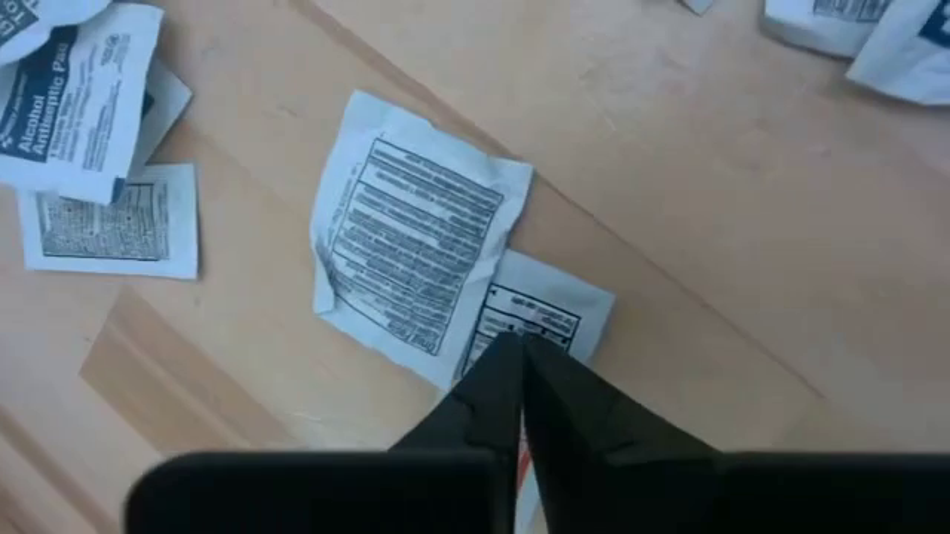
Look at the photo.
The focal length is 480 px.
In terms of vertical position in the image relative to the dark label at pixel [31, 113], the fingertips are further down.
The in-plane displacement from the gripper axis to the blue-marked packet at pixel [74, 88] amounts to 11.0 centimeters left and 5.6 centimeters up.
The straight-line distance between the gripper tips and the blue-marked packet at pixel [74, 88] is 12.7 centimeters.
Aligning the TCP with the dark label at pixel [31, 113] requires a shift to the left.
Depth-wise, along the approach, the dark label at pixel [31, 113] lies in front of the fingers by 3.1 centimeters.
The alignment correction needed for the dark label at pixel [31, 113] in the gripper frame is 12.2 centimeters left and 5.0 centimeters up.
